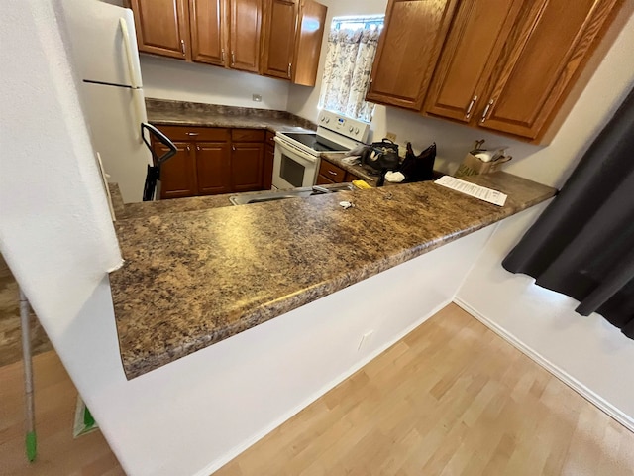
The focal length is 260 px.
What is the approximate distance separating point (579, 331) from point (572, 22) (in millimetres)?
1700

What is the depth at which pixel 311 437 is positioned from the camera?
123 centimetres

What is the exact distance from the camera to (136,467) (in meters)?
0.78

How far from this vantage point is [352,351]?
133 cm

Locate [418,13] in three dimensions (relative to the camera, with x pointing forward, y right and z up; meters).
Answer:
(1.67, 0.66, 1.45)

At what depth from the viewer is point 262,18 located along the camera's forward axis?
2.61 metres

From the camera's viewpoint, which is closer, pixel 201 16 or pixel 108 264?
pixel 108 264

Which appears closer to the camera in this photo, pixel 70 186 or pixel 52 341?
pixel 70 186

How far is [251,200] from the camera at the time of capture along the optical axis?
1.13 m

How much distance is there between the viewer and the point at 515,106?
1400 mm

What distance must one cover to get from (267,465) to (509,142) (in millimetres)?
2263

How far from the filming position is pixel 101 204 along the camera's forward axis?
0.45 metres

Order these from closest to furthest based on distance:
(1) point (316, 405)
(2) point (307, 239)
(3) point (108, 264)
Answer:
(3) point (108, 264) → (2) point (307, 239) → (1) point (316, 405)

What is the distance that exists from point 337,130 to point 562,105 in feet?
6.03

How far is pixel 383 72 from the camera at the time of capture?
195 cm

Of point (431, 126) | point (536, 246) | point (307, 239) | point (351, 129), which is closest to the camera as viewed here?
point (307, 239)

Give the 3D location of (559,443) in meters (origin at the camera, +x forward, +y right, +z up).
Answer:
(1.38, 1.30, -1.10)

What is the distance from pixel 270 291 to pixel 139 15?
9.58 ft

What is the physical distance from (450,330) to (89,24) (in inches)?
124

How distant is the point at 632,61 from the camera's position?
1.25m

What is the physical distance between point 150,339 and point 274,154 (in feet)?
9.12

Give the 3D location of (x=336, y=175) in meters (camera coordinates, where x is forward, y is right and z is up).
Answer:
(2.25, 0.17, 0.55)
